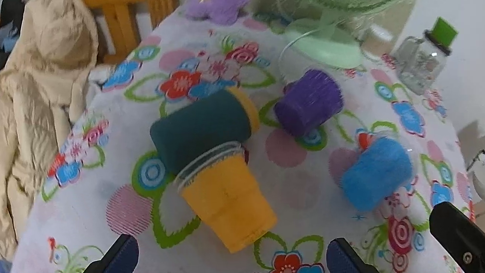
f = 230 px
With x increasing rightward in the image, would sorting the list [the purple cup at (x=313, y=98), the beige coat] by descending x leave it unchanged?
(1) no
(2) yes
(2)
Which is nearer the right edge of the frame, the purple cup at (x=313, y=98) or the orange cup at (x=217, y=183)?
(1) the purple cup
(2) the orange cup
(1)
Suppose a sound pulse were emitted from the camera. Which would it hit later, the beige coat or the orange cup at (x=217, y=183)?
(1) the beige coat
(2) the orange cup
(1)
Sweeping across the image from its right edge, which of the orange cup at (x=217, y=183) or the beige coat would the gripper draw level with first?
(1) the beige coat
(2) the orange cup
(2)
